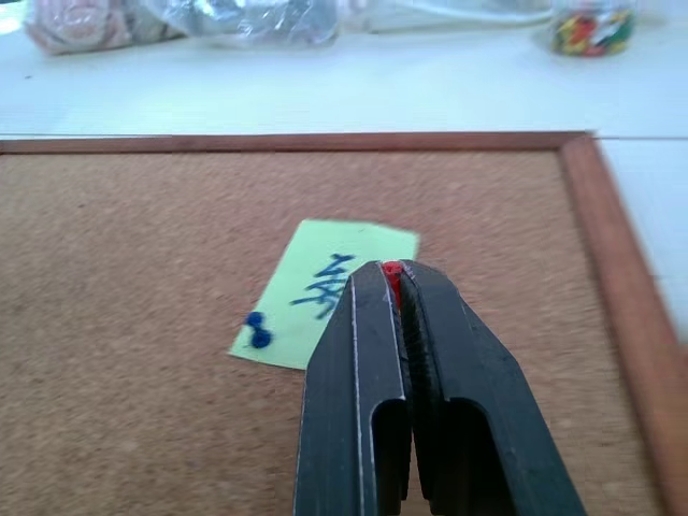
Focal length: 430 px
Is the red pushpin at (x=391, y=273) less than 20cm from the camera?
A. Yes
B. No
A.
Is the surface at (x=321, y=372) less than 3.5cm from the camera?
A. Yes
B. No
B.
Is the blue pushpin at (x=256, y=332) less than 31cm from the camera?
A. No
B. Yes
B.
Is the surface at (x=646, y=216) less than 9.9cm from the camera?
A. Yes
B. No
B.
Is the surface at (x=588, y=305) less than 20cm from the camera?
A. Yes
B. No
A.
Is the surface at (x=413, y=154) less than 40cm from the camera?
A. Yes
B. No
A.
